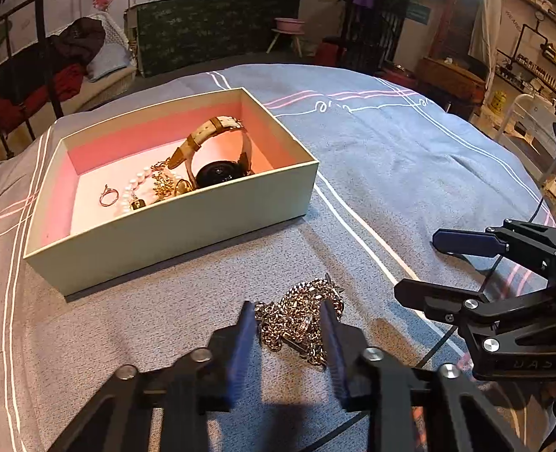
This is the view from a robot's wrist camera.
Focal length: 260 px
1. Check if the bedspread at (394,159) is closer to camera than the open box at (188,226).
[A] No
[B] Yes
A
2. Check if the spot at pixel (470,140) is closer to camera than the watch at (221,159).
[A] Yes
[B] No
B
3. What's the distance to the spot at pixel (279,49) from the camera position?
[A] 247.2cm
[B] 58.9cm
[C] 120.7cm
A
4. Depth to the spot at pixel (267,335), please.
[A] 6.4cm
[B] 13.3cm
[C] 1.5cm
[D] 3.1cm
B
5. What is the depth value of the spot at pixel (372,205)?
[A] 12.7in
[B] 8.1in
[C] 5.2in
B
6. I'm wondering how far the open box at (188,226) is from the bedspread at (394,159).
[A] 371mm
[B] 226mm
B
